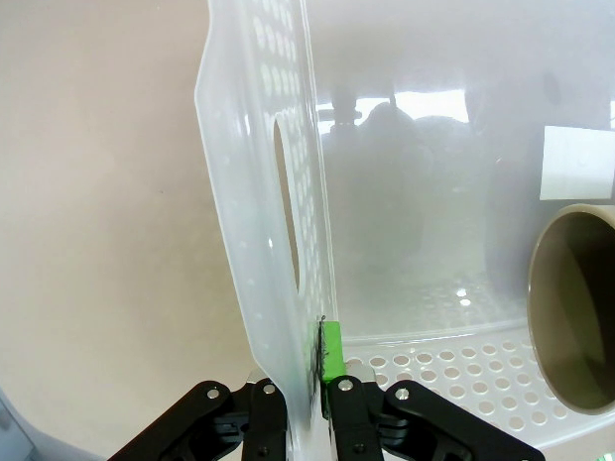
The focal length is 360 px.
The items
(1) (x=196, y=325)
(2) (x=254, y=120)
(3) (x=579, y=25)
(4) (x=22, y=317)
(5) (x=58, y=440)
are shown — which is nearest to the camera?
(2) (x=254, y=120)

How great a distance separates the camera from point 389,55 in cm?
13.9

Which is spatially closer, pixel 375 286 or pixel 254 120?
pixel 254 120

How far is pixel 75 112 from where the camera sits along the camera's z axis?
0.167 meters

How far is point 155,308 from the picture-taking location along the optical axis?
0.209 meters

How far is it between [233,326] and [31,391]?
318 mm

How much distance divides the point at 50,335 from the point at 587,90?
1.339ft

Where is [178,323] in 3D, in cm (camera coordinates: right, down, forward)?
(-8.1, 5.8, 21.0)

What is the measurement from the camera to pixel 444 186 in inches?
6.21

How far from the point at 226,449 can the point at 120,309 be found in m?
0.156

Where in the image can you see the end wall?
[274,192]

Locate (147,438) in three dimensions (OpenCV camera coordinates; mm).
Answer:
(-42, 55, 77)

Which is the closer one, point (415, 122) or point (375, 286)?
point (415, 122)

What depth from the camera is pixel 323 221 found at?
6.74 inches

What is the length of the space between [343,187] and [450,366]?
109 millimetres

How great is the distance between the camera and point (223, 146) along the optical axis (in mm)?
78

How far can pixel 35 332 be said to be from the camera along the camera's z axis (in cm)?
24.8

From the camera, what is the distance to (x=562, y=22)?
0.117 metres
